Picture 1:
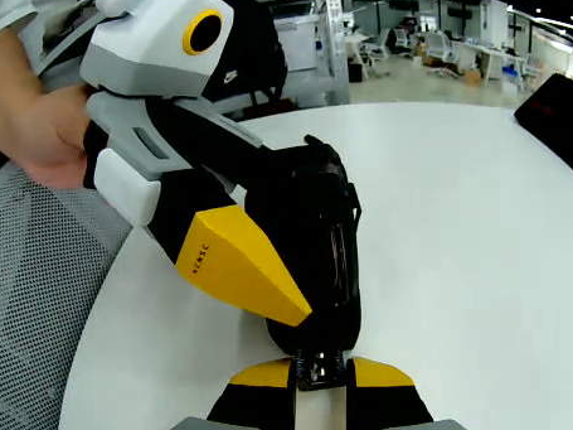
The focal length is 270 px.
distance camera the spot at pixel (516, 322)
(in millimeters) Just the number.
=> 109
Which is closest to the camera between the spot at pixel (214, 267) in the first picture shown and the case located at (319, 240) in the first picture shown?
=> spot at pixel (214, 267) in the first picture shown
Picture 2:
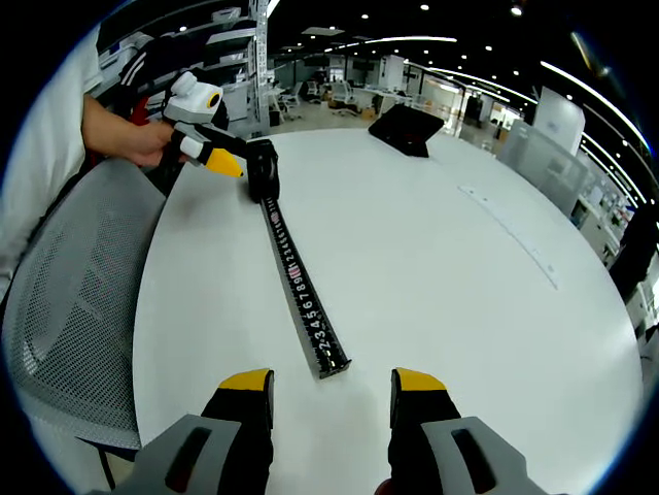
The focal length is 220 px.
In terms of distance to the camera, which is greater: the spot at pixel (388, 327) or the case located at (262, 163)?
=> case located at (262, 163)
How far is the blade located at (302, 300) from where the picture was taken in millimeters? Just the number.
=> 191
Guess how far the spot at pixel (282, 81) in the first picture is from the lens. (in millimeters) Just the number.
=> 878
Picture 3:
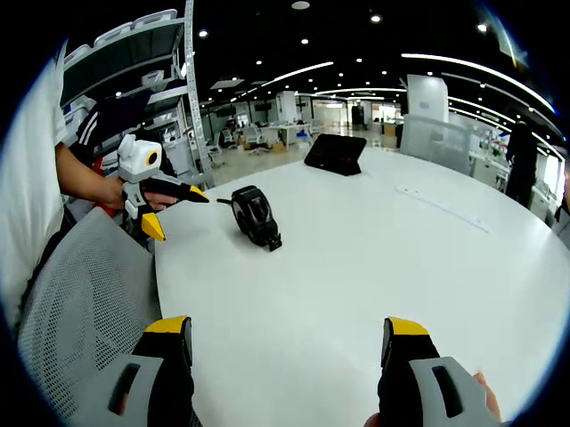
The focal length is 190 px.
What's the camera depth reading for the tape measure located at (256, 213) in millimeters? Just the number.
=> 278
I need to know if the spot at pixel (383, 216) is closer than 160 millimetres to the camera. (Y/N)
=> N.
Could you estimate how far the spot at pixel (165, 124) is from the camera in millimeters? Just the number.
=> 1556
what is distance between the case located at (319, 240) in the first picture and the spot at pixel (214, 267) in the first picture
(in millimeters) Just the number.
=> 44
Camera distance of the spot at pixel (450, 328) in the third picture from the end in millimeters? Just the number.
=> 123
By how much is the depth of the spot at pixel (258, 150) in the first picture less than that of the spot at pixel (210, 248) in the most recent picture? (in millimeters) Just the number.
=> 142
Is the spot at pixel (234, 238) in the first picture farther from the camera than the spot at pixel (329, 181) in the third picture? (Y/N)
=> N.
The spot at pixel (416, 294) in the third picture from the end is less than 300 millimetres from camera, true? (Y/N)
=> Y.
